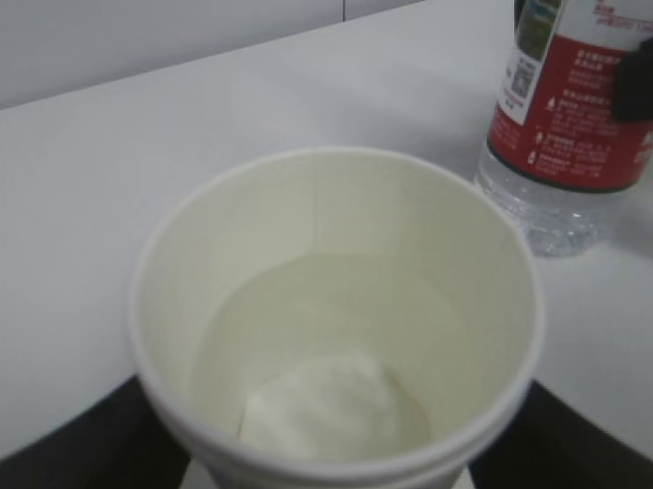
Prompt: If you stretched a string from the spot at (595, 234) straight to the spot at (42, 350), how long would it be?
a) 14 in
b) 24 in
c) 8 in
Response: c) 8 in

Prompt: Please report the distance between the lens and the spot at (50, 292).
a) 7 in
b) 2 in
c) 3 in
Response: a) 7 in

Prompt: Along the viewing direction, how far away is the spot at (387, 416)?
a) 26 in
b) 6 in
c) 57 in
d) 12 in
Response: b) 6 in

Prompt: Of the spot at (35, 46) and the spot at (42, 350), which is a longer way from the camera?
a) the spot at (42, 350)
b) the spot at (35, 46)
Response: b) the spot at (35, 46)

Prompt: Say the depth of the spot at (494, 73).
a) 8 in
b) 14 in
c) 2 in
d) 4 in
Response: b) 14 in

Prompt: Can you tell me whether the spot at (595, 234) or the spot at (338, 365) is closer to the camera?
a) the spot at (595, 234)
b) the spot at (338, 365)
Response: b) the spot at (338, 365)

Prompt: So how far is the spot at (338, 365) from the spot at (494, 73)?
a) 5 in
b) 11 in
c) 2 in
d) 1 in
Response: b) 11 in

